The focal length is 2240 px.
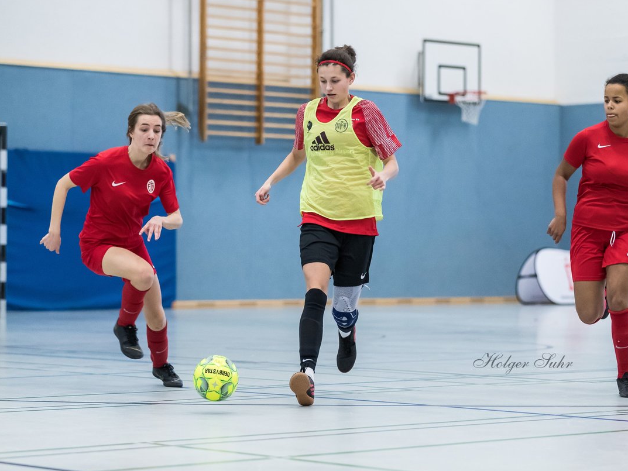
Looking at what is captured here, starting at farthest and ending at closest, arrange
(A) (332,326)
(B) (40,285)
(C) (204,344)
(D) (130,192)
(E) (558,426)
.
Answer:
1. (B) (40,285)
2. (A) (332,326)
3. (C) (204,344)
4. (D) (130,192)
5. (E) (558,426)

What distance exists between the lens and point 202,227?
3355 cm

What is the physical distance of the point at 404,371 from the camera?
46.5 ft

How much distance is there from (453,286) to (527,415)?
1142 inches

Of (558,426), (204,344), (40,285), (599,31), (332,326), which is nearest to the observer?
(558,426)

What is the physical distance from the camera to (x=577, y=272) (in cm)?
1200

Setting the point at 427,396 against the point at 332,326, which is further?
the point at 332,326

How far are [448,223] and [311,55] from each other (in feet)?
17.6

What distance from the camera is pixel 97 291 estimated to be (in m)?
31.9

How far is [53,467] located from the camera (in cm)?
690

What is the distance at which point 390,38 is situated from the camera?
3655 centimetres

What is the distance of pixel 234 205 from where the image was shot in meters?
34.1

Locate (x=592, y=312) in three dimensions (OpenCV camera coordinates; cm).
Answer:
(148, 41, 1191)

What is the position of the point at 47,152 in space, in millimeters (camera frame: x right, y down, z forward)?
(-3647, -1138, 30739)

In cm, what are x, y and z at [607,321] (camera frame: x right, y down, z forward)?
(339, 99, 2586)

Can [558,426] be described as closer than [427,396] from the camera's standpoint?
Yes

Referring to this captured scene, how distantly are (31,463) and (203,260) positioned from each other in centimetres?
2661

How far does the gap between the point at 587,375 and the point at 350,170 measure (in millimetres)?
2744

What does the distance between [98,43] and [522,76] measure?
1059 cm

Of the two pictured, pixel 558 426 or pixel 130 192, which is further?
pixel 130 192

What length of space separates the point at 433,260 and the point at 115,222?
25.7 m

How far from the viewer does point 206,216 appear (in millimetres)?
33579

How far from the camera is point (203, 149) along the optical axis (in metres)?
33.4
